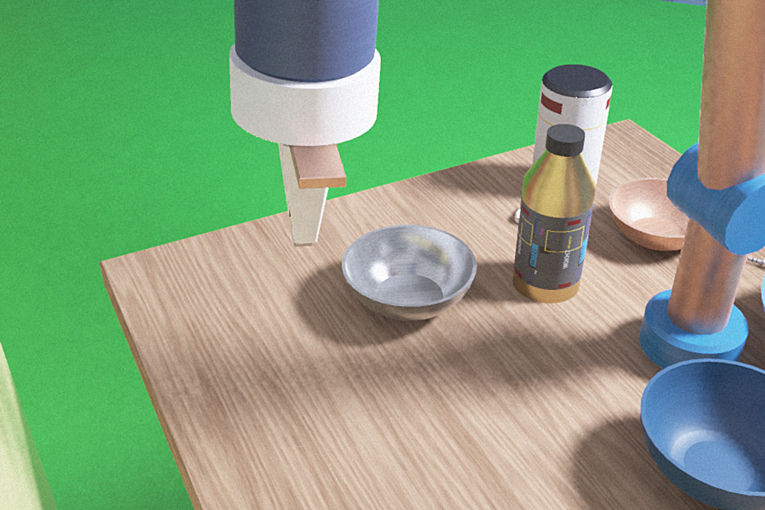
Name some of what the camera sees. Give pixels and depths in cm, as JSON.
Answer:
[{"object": "bottle", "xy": [555, 219], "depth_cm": 73.5}]

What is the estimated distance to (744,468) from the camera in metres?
0.637

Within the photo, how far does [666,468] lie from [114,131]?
2.506 m

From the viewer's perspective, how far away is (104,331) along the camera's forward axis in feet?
6.838

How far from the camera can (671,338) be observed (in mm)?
701

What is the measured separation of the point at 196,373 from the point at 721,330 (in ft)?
1.350

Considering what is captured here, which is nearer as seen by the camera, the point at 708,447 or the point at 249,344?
the point at 708,447

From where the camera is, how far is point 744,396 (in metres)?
0.660

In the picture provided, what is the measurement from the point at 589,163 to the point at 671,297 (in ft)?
0.710

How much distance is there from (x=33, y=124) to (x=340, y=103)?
2.674m

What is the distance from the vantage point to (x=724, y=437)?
2.163 feet

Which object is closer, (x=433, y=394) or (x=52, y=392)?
(x=433, y=394)

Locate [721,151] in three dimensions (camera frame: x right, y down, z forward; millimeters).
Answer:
(226, -69, 605)

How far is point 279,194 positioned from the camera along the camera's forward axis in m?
2.538

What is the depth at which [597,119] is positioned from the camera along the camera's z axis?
2.820 ft

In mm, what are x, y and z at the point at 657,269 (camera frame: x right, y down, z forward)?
(249, 13, 825)

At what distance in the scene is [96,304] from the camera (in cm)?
215.9

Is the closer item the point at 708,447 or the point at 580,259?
the point at 708,447
